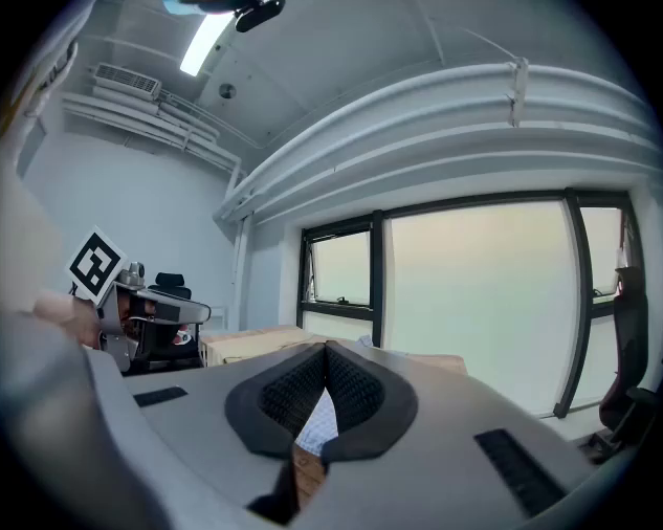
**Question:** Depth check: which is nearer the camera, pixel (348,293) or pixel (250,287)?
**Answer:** Pixel (348,293).

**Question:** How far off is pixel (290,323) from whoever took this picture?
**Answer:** 1.66 m.

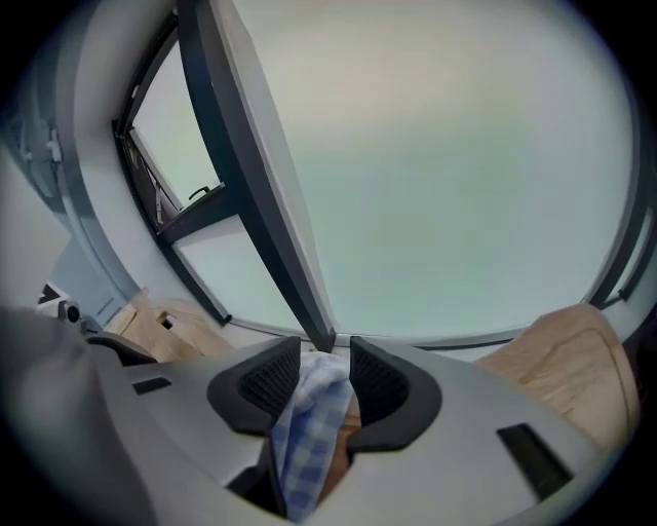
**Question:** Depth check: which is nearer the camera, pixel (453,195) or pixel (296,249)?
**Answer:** Pixel (453,195).

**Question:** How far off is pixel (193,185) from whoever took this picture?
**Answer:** 0.63 m.

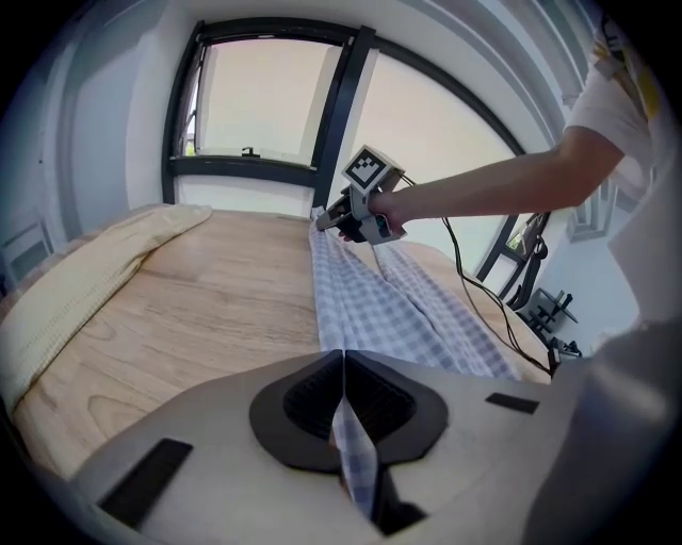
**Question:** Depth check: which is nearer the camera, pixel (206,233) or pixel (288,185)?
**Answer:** Pixel (206,233).

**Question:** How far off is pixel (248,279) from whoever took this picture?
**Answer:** 0.22 m.

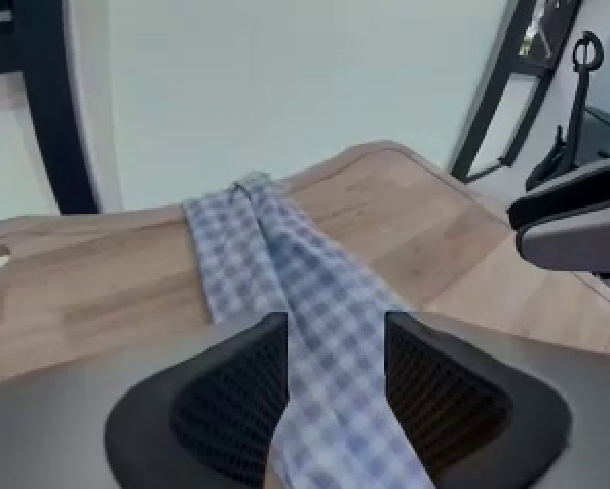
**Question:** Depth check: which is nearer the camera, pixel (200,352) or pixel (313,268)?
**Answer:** Pixel (200,352).

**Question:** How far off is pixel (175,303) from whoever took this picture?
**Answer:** 0.28 m.

